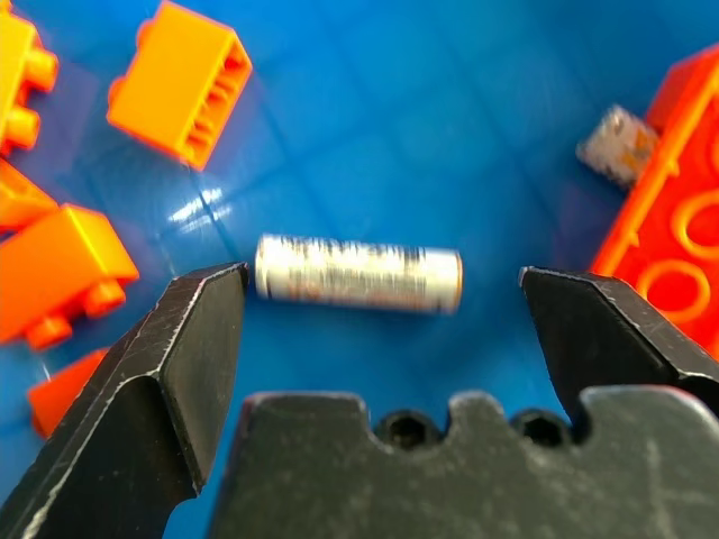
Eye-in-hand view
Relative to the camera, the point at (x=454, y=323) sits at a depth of 4 inches.
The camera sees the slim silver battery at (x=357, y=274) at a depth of 4 inches.
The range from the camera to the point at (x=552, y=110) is 4 inches.
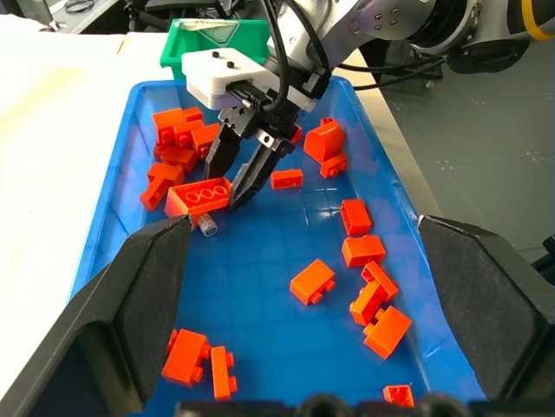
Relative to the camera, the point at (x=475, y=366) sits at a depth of 3 inches.
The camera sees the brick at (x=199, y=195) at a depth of 11 inches.
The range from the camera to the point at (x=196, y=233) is 12 inches.
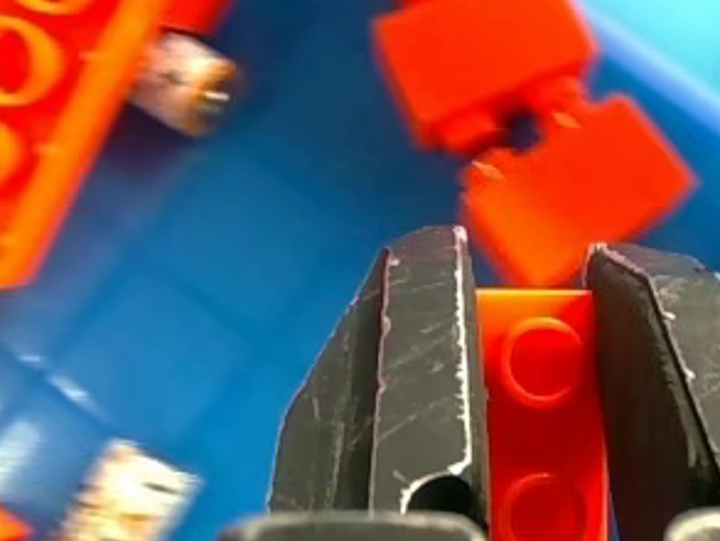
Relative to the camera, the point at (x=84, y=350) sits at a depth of 6 inches.
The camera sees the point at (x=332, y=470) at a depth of 3 inches.
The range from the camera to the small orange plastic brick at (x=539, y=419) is 4 inches.
